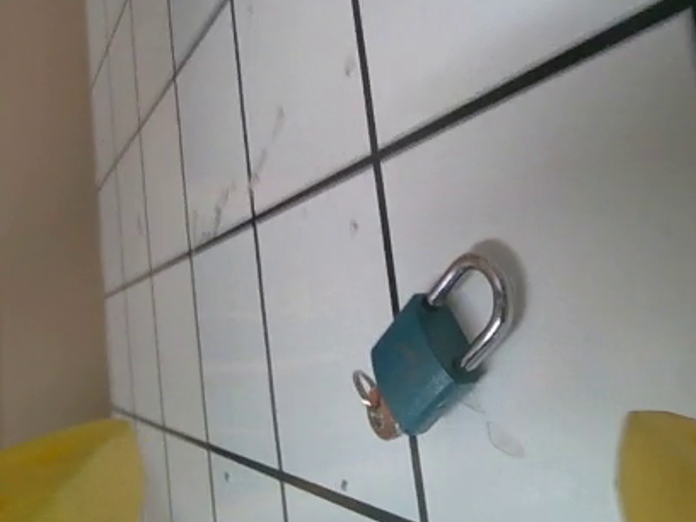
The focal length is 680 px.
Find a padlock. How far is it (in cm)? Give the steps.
Position in the image: (425, 365)
Opposite edges: (396, 319), (475, 379)
Size in the image = √((475 − 396)² + (379 − 319)²) = 99 px
Actual size ≈ 2.4 cm
Distance from the camera = focal length × actual size ÷ size in the image = 680 × 2.4 ÷ 99 = 16.5 cm
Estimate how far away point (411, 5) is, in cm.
17.2
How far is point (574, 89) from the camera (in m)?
0.126
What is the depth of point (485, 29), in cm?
14.7
